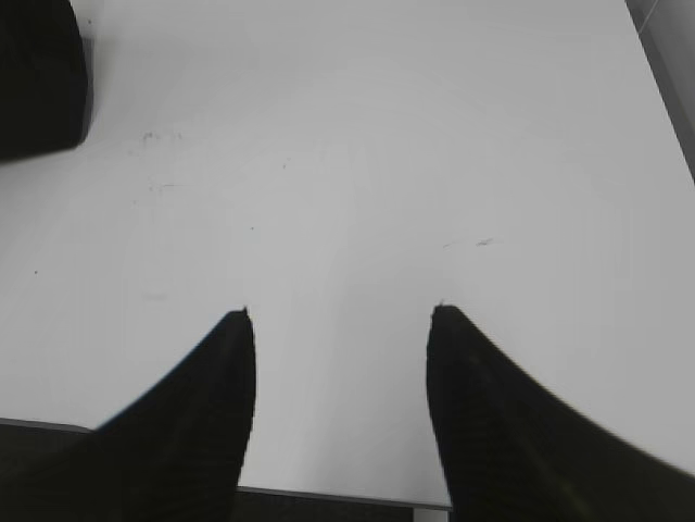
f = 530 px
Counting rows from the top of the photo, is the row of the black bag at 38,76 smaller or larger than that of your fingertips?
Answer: The row number is smaller for the black bag at 38,76.
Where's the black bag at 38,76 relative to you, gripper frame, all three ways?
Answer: Roughly 0.230 m left, 0.017 m up and 0.337 m forward.
